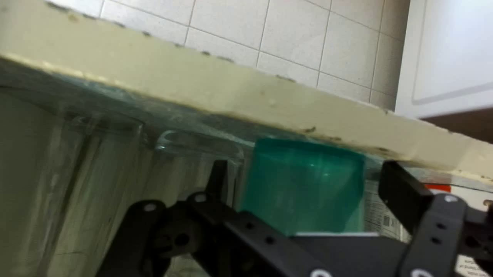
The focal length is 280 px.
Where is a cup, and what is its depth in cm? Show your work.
Location: (306, 192)
Opposite edges: (245, 184), (364, 193)
Size in pixels = sqrt((364 - 245)^2 + (193 - 184)^2) = 119 px
Physical size ≈ 6.2 cm
Distance from the camera = focal length * physical size / size in pixels = 280 * 6.2 / 119 = 14.6 cm
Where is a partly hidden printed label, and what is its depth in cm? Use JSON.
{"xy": [469, 194], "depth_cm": 21.5}
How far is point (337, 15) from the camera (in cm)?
49.1
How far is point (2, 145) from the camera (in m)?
0.173
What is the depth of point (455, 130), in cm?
40.3
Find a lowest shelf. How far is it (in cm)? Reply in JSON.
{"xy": [216, 86], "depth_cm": 10.6}
